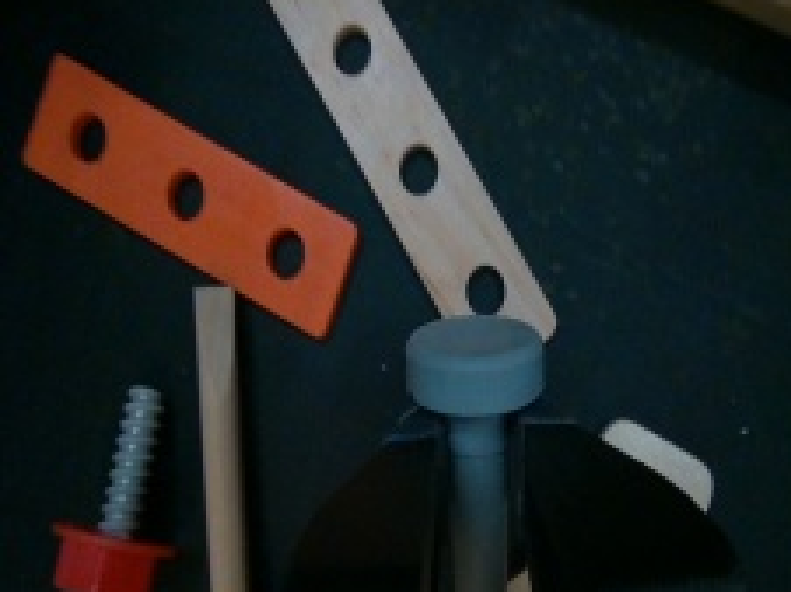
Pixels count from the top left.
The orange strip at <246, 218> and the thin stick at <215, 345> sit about 32 mm from each other.
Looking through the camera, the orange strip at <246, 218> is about 177 mm away.
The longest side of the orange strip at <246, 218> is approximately 114 mm.
